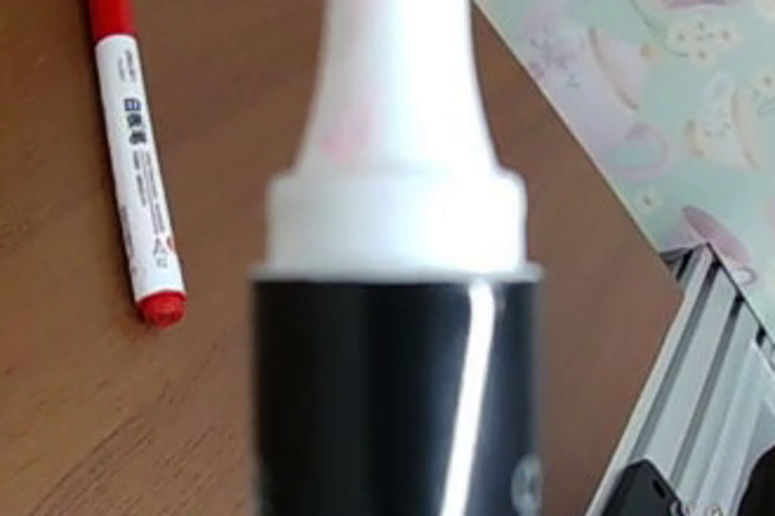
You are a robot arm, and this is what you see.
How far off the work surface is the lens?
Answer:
~26.1 centimetres.
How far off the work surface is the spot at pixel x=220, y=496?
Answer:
~0.0 centimetres.
